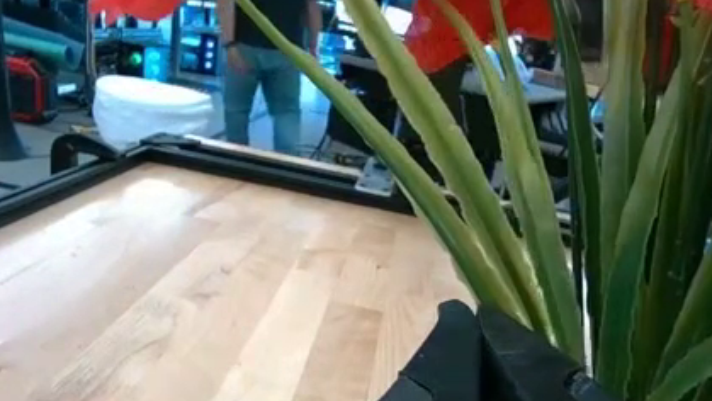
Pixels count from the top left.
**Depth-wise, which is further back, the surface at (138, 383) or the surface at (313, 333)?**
the surface at (313, 333)

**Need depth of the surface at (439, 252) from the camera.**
693mm

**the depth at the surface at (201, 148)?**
868mm

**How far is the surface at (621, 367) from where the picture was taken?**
114mm

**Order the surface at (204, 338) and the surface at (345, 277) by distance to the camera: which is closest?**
the surface at (204, 338)

